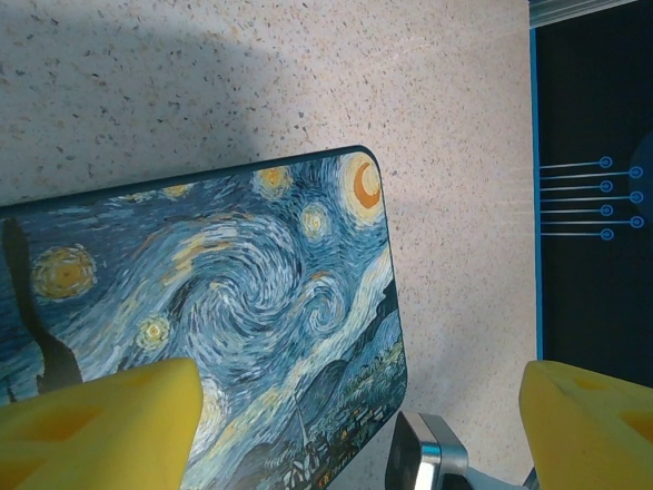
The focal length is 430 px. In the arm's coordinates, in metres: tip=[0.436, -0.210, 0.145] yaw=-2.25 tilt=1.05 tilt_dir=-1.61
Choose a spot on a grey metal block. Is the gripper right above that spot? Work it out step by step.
Grey metal block: at (426, 460)
Going straight down, the gripper lands at: (205, 347)
Gap right in the picture ≈ 0.094 m
Gap up in the picture ≈ -0.061 m
Picture right, in the arm's axes = (cos(yaw), sin(yaw)) = (cos(-2.25), sin(-2.25)) = (-0.628, -0.778)
Picture up, in the arm's axes = (-sin(yaw), cos(yaw)) = (0.778, -0.628)
Move = gap right × picture right + gap up × picture up = 0.094 × (-0.628, -0.778) + (-0.061) × (0.778, -0.628) = (-0.106, -0.035) m
Goal = tip + move = (0.436, -0.210) + (-0.106, -0.035) = (0.330, -0.245) m
Distance to move = √((-0.106)² + (-0.035)²) = 0.112 m
Lined up (within 0.02 m)? 0.112 ≥ 0.02, so no
